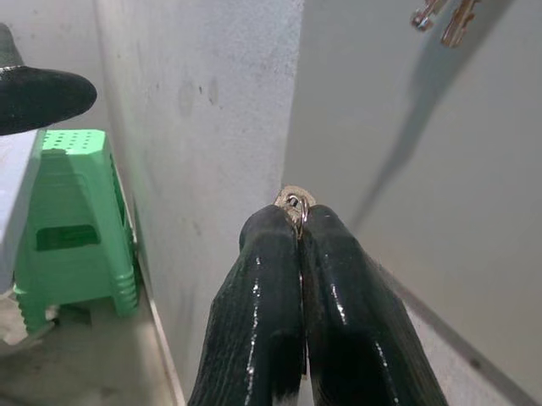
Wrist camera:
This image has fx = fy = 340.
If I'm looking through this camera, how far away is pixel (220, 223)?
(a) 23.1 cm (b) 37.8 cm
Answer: (b)
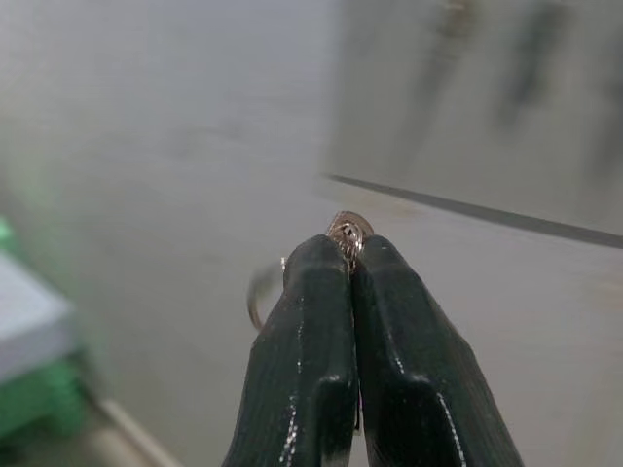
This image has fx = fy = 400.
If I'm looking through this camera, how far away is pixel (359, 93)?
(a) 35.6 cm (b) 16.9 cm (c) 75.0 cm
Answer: (a)
